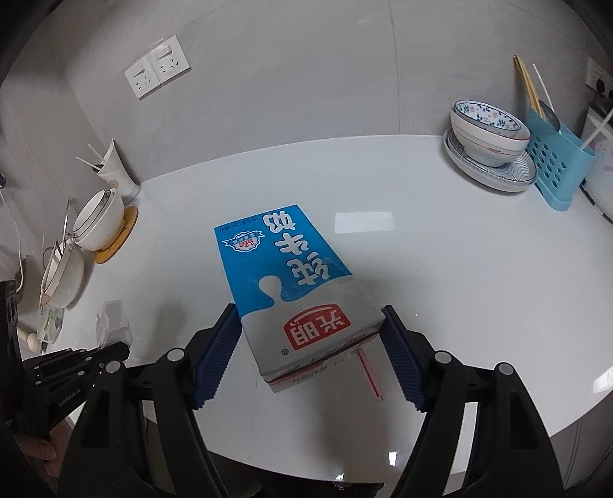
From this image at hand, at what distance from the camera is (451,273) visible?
0.245 meters

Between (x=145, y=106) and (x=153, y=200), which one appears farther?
(x=153, y=200)

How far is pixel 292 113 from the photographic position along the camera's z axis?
0.408 meters

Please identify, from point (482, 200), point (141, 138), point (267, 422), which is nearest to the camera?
point (267, 422)

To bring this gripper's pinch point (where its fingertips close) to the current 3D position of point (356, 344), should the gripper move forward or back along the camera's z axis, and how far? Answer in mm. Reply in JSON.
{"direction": "back", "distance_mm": 22}

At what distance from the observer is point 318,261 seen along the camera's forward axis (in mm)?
128

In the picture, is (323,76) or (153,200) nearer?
(323,76)

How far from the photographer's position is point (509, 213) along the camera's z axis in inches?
10.52

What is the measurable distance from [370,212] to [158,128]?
1.720 feet

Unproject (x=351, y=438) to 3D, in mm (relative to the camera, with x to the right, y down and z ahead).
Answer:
(38, 181, 173)

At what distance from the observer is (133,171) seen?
1.787ft

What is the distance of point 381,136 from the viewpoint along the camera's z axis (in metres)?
0.426

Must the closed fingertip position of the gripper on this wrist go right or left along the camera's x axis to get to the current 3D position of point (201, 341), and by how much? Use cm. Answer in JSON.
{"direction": "left", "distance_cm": 4.4}

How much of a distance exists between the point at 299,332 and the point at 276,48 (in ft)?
1.419

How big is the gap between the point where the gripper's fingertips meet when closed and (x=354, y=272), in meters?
0.154

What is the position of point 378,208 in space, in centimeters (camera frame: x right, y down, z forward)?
(9.4, -5.9, 32.3)

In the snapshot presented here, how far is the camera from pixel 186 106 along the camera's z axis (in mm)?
388

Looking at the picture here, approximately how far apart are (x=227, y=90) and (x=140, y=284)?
40.1 centimetres

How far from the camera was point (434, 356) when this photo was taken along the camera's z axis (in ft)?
0.236

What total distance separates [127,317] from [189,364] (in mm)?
373

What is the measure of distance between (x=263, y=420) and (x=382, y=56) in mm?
541

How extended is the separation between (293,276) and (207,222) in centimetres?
32.3

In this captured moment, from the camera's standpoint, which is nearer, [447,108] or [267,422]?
[267,422]

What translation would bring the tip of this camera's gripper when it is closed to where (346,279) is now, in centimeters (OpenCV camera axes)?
(1.6, -2.2, -1.0)

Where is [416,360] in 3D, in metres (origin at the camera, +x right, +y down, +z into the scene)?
(0.038, 0.040, 0.074)

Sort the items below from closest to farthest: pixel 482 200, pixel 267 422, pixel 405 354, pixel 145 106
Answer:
pixel 405 354
pixel 267 422
pixel 482 200
pixel 145 106

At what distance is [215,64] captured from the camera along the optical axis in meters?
0.314
